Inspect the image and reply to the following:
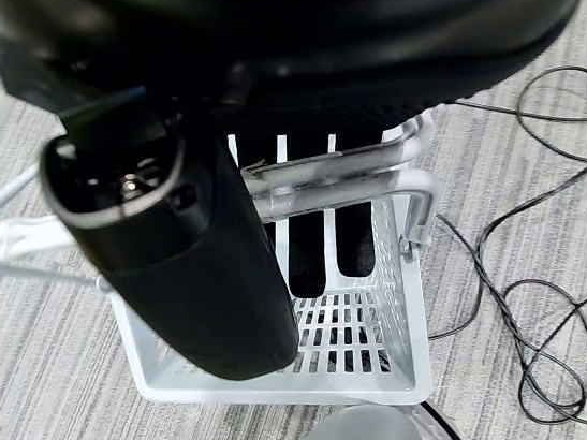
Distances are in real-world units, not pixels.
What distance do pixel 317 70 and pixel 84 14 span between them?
0.111 feet

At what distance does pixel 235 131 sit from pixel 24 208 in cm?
97.6

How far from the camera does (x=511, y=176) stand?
0.621 metres

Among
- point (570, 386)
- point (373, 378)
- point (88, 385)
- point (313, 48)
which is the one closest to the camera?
point (313, 48)

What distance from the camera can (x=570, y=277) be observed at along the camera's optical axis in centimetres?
56.6

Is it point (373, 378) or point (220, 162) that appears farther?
point (373, 378)

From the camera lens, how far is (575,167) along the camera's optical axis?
0.607 metres

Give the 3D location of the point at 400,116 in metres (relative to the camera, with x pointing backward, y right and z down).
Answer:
(-0.075, 0.024, -0.023)

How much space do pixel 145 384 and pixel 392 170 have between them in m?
0.303

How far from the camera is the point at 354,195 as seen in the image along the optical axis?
0.123 m

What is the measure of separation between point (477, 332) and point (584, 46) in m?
0.592

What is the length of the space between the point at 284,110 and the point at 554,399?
696 millimetres

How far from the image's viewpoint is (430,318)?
1.919ft

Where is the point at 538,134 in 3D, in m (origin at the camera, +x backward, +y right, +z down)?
(-0.631, 0.454, -0.158)

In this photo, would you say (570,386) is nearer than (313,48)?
No

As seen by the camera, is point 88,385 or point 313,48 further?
point 88,385

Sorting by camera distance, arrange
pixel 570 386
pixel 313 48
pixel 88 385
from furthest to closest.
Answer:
pixel 88 385 → pixel 570 386 → pixel 313 48

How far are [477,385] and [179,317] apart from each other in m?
0.638

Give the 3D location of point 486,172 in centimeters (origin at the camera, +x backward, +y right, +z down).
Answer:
(-62.9, 36.1, -8.9)

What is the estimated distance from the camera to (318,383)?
282 millimetres

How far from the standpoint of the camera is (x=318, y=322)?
409 millimetres

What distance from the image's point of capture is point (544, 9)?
5.4cm

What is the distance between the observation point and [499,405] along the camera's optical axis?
0.533 meters
